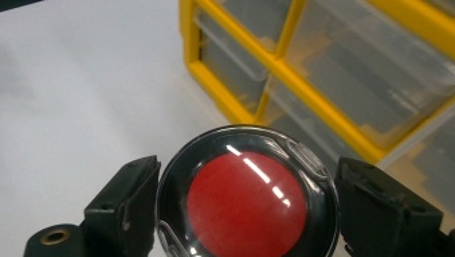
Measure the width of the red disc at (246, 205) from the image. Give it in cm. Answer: approximately 3.3 cm
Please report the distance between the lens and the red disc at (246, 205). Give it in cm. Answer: approximately 8.2 cm
